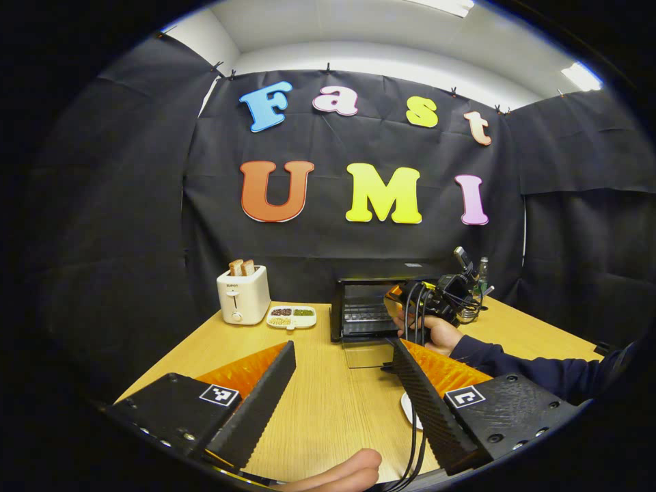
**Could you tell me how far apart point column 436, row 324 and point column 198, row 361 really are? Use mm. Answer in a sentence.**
I get 474 millimeters.

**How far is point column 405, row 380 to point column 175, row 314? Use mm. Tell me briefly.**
847 millimeters or so.

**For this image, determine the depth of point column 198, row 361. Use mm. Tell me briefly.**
About 341 millimeters from the camera.

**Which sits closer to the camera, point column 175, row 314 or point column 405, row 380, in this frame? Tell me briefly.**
Should be point column 405, row 380.

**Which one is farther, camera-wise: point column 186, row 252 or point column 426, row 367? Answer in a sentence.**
The farther one is point column 186, row 252.

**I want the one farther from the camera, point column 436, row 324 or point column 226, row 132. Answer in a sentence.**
Point column 226, row 132 is further away.

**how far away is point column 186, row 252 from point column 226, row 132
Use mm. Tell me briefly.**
Somewhere around 588 millimeters.

